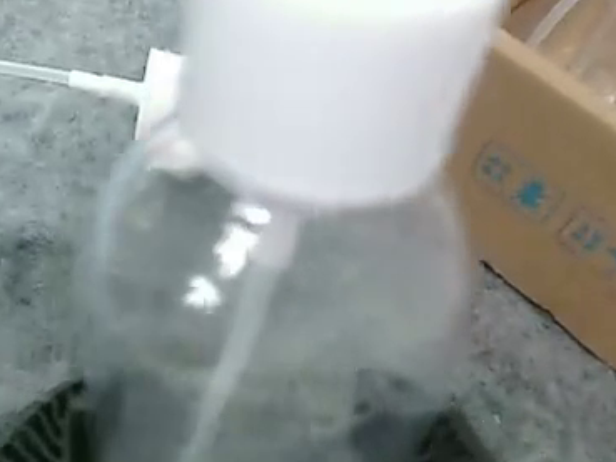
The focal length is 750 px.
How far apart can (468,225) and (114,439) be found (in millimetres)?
103

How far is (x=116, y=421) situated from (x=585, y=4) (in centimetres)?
13.4

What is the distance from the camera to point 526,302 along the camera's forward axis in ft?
0.61

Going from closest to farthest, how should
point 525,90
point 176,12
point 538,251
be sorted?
1. point 525,90
2. point 538,251
3. point 176,12

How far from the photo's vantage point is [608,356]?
0.579ft

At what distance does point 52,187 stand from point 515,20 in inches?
5.99

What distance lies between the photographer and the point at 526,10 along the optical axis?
24.6cm

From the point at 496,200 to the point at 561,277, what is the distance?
0.02 m

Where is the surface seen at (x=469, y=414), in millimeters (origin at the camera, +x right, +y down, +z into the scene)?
(35, 40, 166)

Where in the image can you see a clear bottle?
(247,336)

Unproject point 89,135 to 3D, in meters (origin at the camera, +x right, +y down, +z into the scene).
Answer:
(-0.055, -0.024, 0.187)

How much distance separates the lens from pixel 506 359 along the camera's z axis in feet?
0.57

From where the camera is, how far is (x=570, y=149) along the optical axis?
150 millimetres

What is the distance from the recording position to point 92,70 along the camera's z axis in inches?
7.96

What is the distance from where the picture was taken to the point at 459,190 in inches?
6.95

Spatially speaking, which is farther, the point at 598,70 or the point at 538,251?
the point at 598,70

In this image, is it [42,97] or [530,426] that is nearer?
[530,426]

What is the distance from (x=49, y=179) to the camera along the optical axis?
17.6 cm
